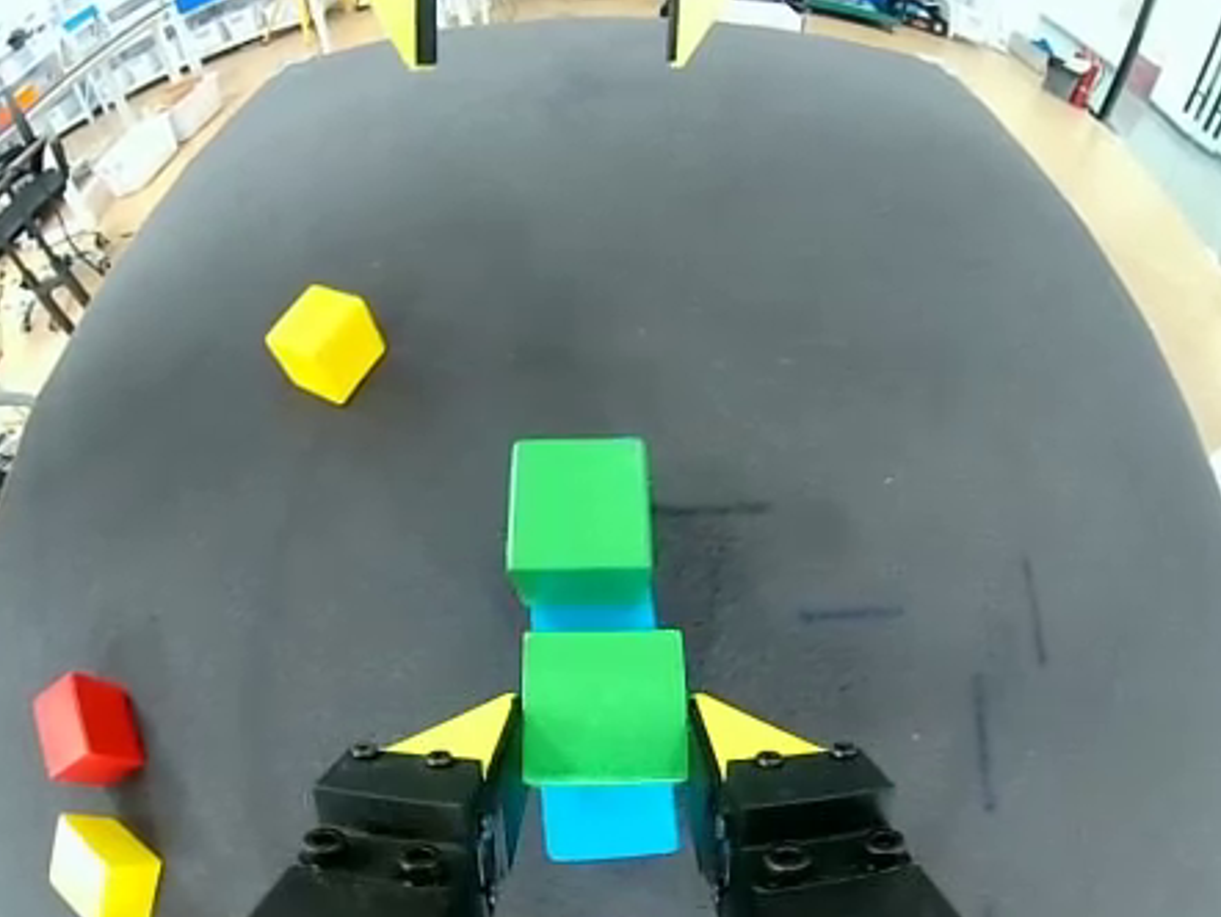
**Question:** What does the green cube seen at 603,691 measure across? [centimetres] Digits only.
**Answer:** 2.8

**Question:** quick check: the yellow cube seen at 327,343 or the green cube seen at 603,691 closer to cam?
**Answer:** green cube

